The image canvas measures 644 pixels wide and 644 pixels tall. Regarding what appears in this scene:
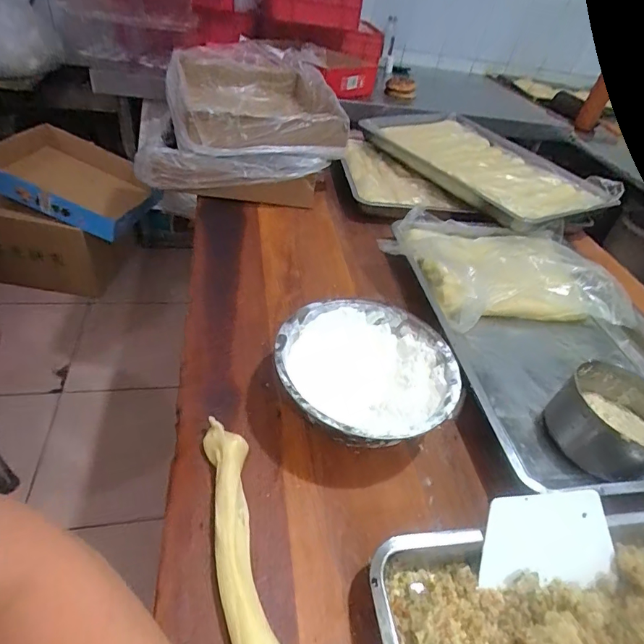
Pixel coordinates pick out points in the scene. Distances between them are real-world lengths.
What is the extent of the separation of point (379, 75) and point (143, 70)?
38.00 inches

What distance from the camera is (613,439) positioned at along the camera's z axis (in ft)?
1.67

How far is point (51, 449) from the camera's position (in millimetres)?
1259

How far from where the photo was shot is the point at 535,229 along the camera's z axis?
2.929 feet

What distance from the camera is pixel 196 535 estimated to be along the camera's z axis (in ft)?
1.38

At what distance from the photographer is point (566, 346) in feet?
2.41

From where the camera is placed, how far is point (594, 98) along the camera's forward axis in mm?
1692

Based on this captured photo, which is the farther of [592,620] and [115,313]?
[115,313]

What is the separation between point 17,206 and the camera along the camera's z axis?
141.5 centimetres

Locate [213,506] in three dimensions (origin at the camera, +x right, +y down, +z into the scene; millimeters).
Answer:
(-109, 186, 437)

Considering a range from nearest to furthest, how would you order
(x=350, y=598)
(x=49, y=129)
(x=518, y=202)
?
(x=350, y=598) < (x=518, y=202) < (x=49, y=129)

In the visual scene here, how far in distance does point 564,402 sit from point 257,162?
700 millimetres

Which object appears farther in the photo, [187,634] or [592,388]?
[592,388]

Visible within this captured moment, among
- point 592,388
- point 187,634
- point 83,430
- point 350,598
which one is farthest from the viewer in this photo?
point 83,430

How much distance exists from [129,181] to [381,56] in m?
1.11

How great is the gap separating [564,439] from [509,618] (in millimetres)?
251

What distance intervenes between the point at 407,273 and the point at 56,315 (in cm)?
143.8

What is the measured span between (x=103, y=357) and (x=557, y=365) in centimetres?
137.5

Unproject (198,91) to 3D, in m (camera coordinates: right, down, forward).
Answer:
(-0.315, -0.588, 1.101)

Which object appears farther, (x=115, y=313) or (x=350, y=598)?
(x=115, y=313)

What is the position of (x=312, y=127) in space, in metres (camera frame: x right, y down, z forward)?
(-0.021, -0.414, 0.921)

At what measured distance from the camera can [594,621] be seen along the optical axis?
1.277 ft

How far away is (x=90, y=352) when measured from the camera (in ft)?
5.02
